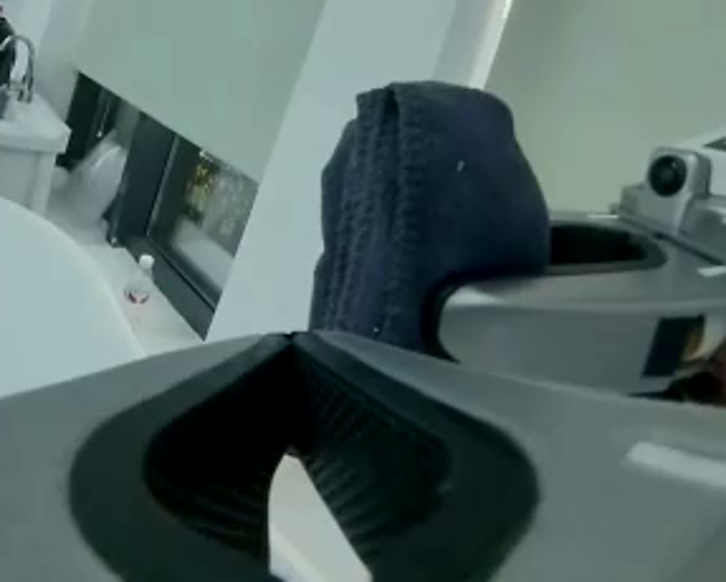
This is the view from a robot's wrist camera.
I want to know how far the point at x=375, y=418 is from the camera. Answer in a sentence.
Measured from the camera, the point at x=375, y=418 is 8.8 centimeters away.
please estimate depth for the point at x=170, y=307
Answer in a sentence.
The point at x=170, y=307 appears at a camera distance of 112.5 centimeters.
Say whether the point at x=583, y=408 is located less than 3 centimeters from the camera that shot this. Answer yes or no.
no
Estimate the true distance between the point at x=514, y=1 and the point at x=56, y=130. Answer in a sentence.
distance from the point at x=514, y=1 to the point at x=56, y=130 is roughly 126.1 centimeters
Can you tell how far the point at x=67, y=64 is from the camera? Answer in a sentence.
The point at x=67, y=64 has a depth from the camera of 119.6 centimeters.
I need the actual distance from the point at x=583, y=408 to the point at x=170, y=307, not the on-screen one. Answer in a sentence.
Taking depth into account, the point at x=583, y=408 and the point at x=170, y=307 are 122.4 centimeters apart.
please estimate depth for the point at x=56, y=130
Answer in a sentence.
The distance from the camera to the point at x=56, y=130 comes out to 86.4 centimeters.
Check whether the distance from the camera to the point at x=314, y=175 exceeds 92 centimeters. Answer yes or no.
no
